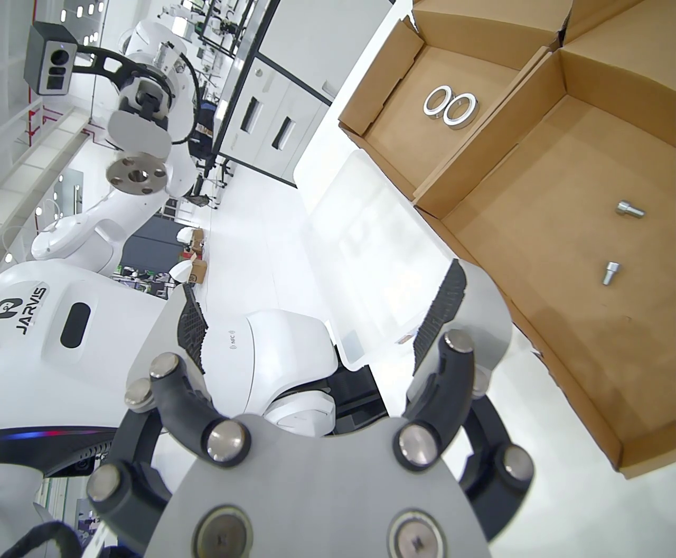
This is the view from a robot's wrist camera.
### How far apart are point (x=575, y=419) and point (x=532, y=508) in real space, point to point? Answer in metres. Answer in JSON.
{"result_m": 0.102}

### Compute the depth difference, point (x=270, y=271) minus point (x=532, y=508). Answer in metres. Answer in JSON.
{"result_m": 2.400}

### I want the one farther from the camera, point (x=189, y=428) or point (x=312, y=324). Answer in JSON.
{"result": "point (x=312, y=324)"}

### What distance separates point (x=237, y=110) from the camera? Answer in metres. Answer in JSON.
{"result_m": 0.847}

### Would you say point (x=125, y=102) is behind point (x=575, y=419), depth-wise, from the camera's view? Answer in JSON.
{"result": true}

